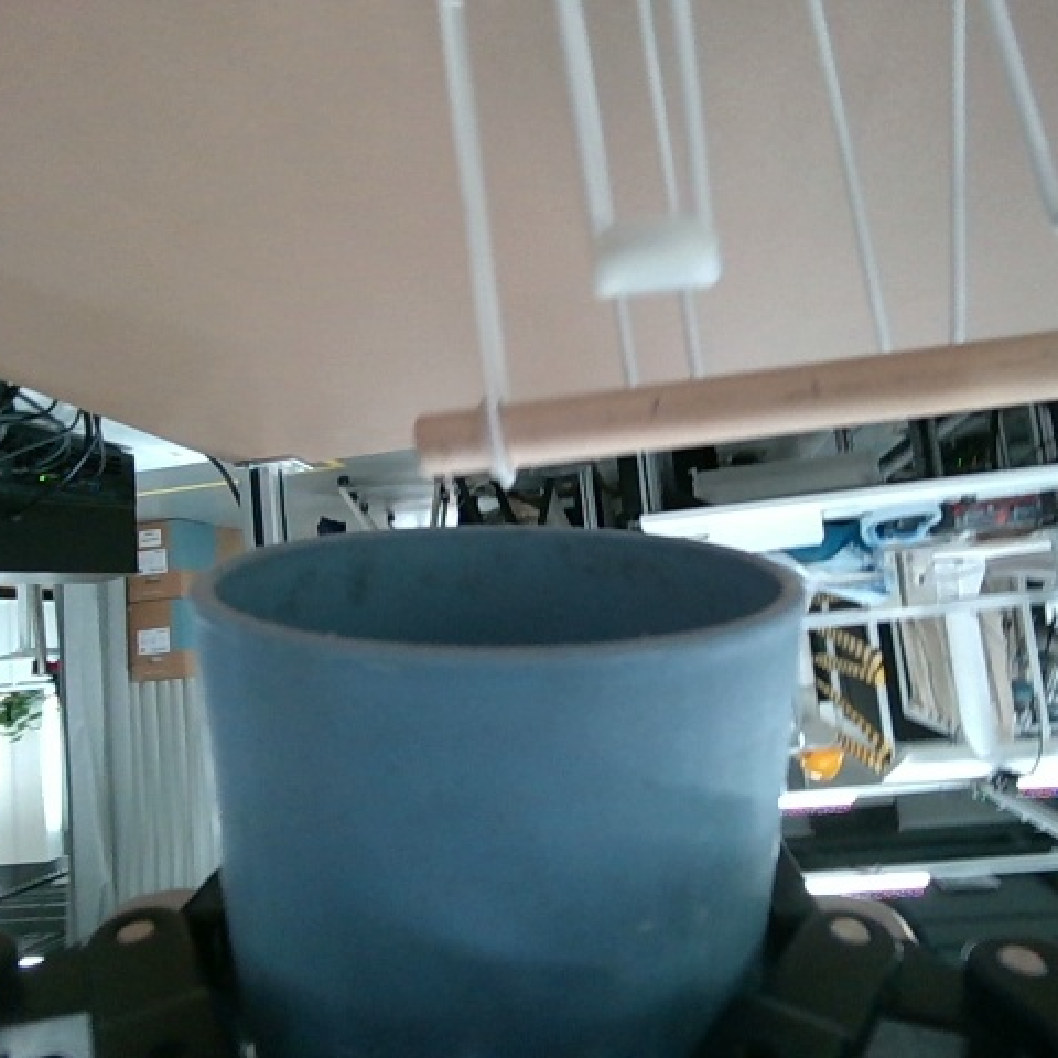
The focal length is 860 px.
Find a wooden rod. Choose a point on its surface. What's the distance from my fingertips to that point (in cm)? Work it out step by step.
Where the fingertips would meet: pixel (519, 861), depth ≈ 16.4 cm
Wooden rod: pixel (851, 397), depth ≈ 17.1 cm
Ahead = object depth - fingertip depth = 17.1 - 16.4 = 0.7 cm
Right of the fingertips ≈ 6.6 cm
Down from the fingertips ≈ -9.0 cm
Straight-line distance = sqrt(ahead^2 + right^2 + down^2) = sqrt(0.7^2 + 6.6^2 + (-9.0)^2) = 11.2 cm
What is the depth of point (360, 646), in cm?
8.1
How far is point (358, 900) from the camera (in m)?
0.085
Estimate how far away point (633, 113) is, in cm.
36.2
